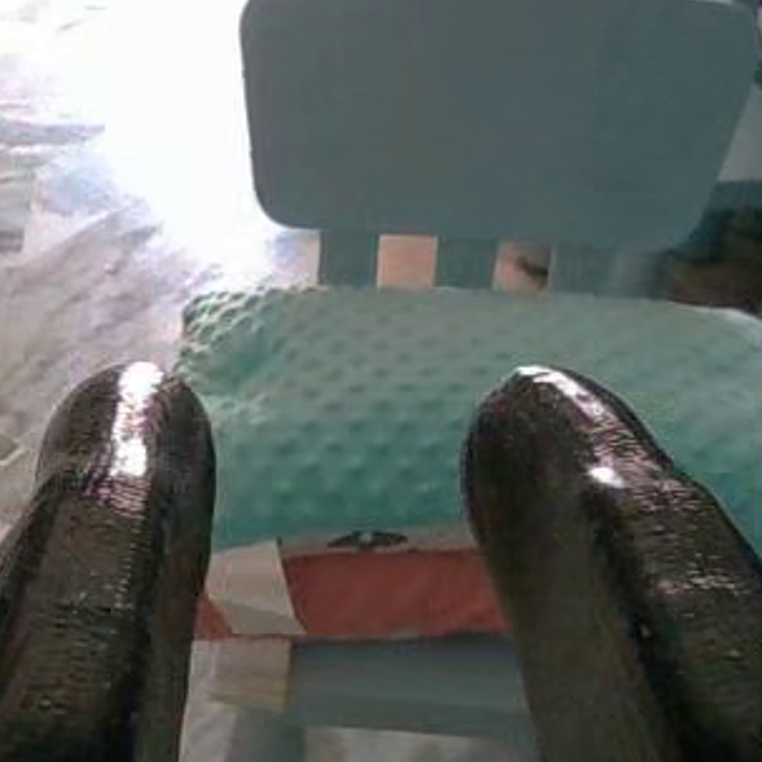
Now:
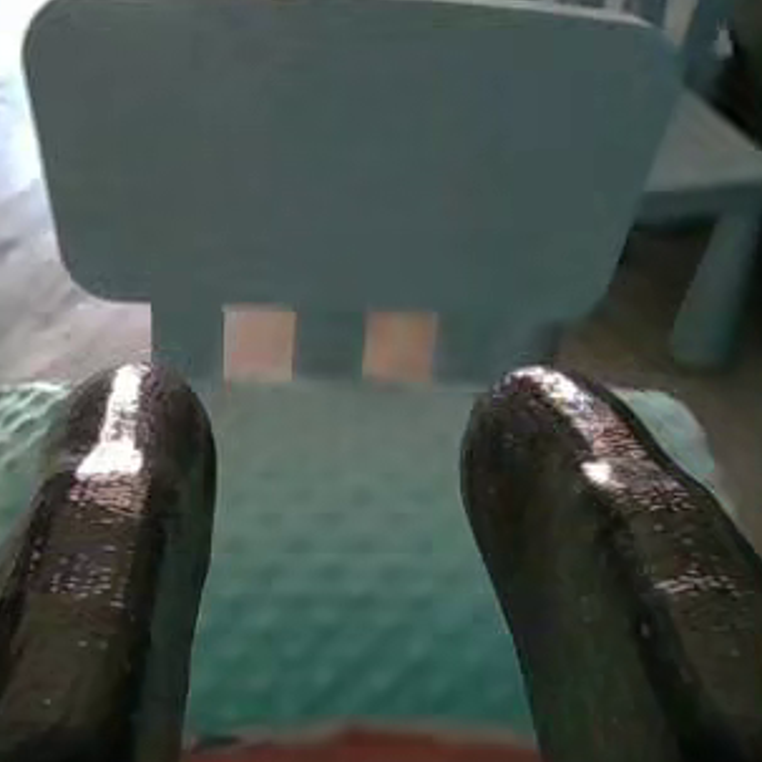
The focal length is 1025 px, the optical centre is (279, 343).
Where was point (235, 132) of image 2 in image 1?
[399, 86]
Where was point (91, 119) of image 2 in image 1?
[286, 74]
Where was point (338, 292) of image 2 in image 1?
[474, 222]
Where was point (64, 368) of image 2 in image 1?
hidden
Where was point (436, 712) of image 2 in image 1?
hidden
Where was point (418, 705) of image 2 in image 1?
hidden
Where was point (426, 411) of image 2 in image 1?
[548, 308]
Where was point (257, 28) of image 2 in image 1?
[421, 3]
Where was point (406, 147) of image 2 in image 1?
[535, 100]
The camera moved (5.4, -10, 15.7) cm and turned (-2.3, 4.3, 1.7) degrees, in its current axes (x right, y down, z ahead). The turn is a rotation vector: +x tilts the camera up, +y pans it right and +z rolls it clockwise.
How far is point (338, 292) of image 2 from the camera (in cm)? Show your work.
Match in image 1: (474, 222)
Lens distortion: small
Corrected for the turn = (474, 222) rotated by (2.3, -4.3, -1.7) degrees = (392, 177)
Disparity in y = 177 − 292 = -115 px
Pixels from centre = 177 − 343 = -166 px
Depth = (focal length × move down − pixels from centre × move ahead) ÷ disparity = (1025 × (-10) − (-166) × 15.7) ÷ (-115) = (-10250 − (-2606.2)) ÷ (-115) = -7643.8 ÷ (-115) = 66.5 cm
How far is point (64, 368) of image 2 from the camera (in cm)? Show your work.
Match in image 1: hidden, so can't triangulate
Depth ≈ 134.5 cm
